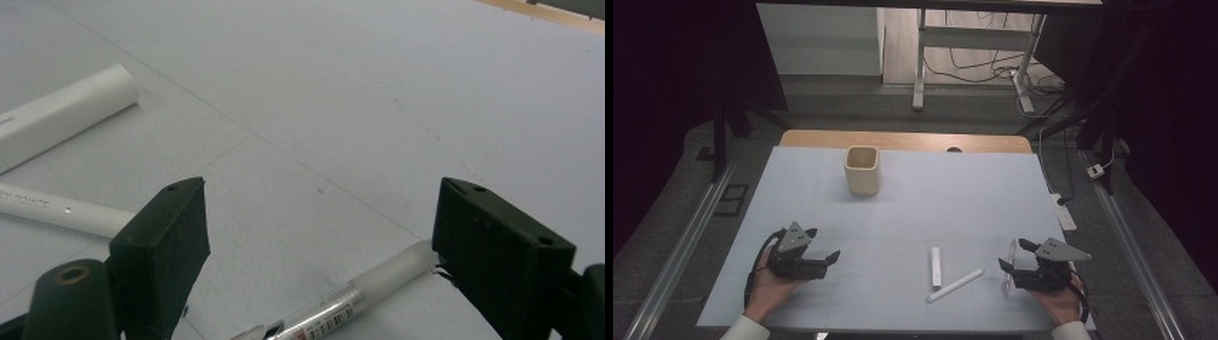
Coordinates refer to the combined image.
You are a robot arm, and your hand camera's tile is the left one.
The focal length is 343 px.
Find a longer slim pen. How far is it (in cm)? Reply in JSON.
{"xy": [43, 207], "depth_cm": 14.5}
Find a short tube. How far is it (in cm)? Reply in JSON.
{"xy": [43, 120], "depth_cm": 17.4}
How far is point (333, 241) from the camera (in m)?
0.15
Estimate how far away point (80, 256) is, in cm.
14.4
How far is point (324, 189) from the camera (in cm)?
17.4
